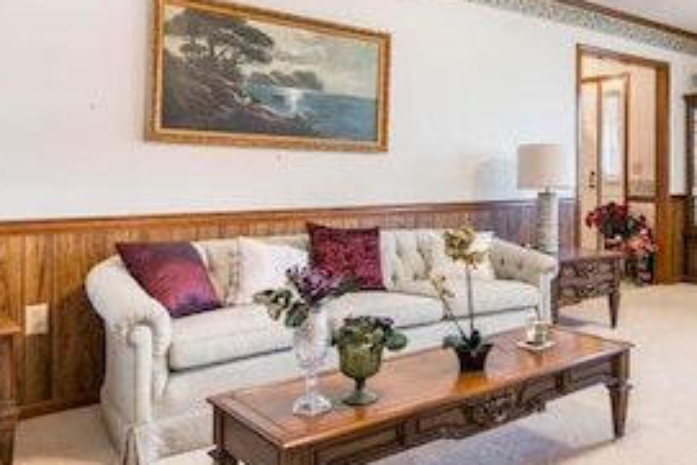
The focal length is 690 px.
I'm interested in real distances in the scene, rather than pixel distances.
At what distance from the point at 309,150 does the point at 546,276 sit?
1.63m

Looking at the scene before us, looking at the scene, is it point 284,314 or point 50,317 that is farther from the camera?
point 50,317

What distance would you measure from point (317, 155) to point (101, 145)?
3.83 feet

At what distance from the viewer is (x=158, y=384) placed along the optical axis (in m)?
2.98

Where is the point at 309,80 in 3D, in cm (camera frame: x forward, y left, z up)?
(421, 19, 91)

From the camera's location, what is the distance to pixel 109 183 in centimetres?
376

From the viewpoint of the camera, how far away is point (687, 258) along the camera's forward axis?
640cm

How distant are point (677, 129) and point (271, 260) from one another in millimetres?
4572

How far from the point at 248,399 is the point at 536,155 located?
9.76 feet

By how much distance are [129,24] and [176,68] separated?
0.95 feet

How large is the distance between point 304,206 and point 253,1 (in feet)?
3.99

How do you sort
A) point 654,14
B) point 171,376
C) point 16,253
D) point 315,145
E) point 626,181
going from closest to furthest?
point 171,376, point 16,253, point 315,145, point 654,14, point 626,181

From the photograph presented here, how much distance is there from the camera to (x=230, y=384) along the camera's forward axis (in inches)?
123

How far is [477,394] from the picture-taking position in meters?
2.31

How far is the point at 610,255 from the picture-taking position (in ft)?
15.5

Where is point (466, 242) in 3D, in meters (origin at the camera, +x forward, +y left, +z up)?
(2.63, -0.47, -0.04)

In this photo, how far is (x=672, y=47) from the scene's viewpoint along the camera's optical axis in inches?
240

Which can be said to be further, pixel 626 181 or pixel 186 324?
pixel 626 181

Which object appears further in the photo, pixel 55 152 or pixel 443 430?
pixel 55 152

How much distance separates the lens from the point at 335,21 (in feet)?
14.0

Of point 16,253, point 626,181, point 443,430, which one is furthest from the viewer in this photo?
point 626,181

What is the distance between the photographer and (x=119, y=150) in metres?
3.77

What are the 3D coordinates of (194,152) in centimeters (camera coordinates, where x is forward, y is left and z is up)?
(396, 77, 45)
